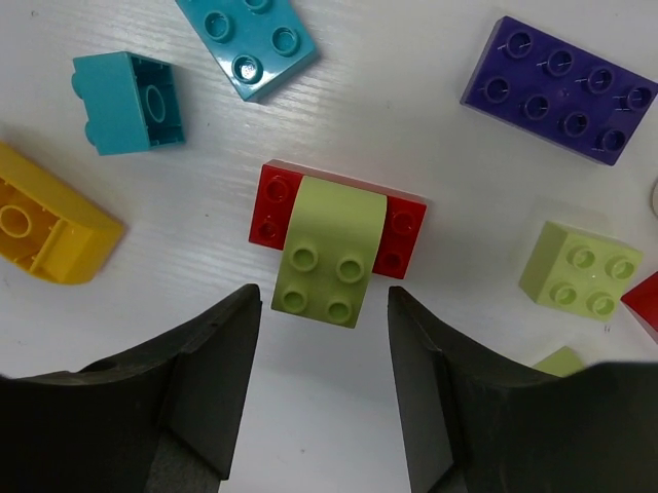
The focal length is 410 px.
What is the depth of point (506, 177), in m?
0.164
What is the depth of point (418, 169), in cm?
16.5
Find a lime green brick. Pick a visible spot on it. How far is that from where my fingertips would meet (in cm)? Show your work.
Where the fingertips would meet: pixel (322, 295), depth ≈ 14.9 cm
Lime green brick: pixel (336, 221), depth ≈ 13.6 cm
Forward = object depth - fingertip depth = 13.6 - 14.9 = -1.3 cm
Right of the fingertips ≈ 0.5 cm
Down from the fingertips ≈ -2.7 cm
Distance = √(forward² + right² + down²) = √((-1.3)² + 0.5² + (-2.7)²) = 3.0 cm
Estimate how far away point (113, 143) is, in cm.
13.6
